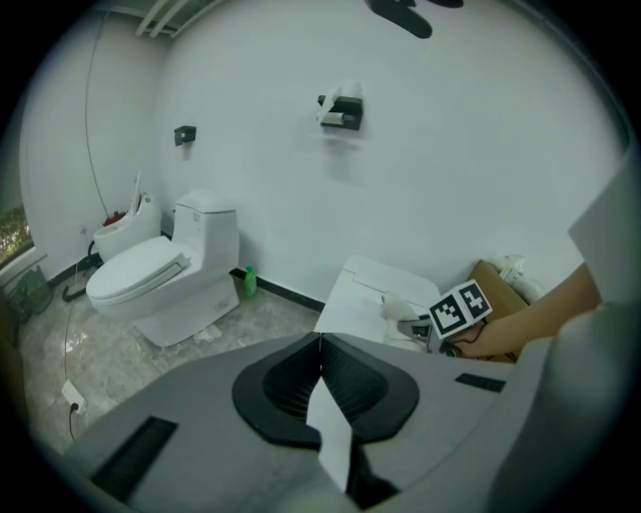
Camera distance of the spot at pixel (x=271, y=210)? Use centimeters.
Approximately 79.7 cm.
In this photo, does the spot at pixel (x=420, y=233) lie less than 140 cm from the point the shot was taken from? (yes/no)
yes
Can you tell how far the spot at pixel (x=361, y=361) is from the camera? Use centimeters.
I'd estimate 6.7 cm.
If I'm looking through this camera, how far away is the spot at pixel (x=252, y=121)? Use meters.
Estimated at 0.617 m.
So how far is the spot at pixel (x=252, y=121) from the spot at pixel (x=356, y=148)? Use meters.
Best guess: 0.589 m.
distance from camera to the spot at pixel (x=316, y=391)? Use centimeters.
20.6 cm, roughly.
